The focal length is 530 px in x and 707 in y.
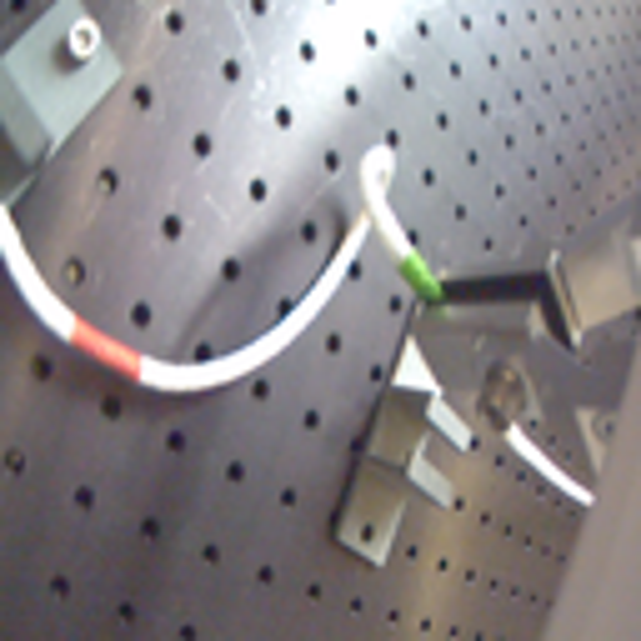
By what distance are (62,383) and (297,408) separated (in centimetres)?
8.7

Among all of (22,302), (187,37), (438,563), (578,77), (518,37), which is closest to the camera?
(22,302)

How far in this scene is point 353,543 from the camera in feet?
0.689

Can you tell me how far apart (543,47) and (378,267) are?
0.578 ft

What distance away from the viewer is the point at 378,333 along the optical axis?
220 mm

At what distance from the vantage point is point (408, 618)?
0.235 meters

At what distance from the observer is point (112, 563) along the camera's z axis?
158mm

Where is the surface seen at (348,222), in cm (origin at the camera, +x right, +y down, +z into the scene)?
(0.9, -3.1, 21.0)

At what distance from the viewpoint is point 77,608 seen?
15.1 cm

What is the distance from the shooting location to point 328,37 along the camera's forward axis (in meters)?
0.202

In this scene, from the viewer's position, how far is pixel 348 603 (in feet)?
0.704

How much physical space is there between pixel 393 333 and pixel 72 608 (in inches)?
5.91

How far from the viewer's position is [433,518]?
0.242 m

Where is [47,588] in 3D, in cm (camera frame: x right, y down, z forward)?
(-8.9, 6.4, 14.6)

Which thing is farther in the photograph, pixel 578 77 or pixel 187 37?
pixel 578 77

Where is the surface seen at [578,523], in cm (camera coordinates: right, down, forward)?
(17.6, 10.4, 32.8)

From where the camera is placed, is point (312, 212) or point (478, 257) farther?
point (478, 257)

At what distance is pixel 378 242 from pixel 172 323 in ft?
0.298

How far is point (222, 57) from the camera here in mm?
176

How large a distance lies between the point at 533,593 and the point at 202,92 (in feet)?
0.940

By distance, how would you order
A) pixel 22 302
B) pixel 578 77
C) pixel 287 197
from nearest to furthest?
pixel 22 302 → pixel 287 197 → pixel 578 77

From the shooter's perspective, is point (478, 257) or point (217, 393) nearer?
point (217, 393)

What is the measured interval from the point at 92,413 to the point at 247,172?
82 millimetres
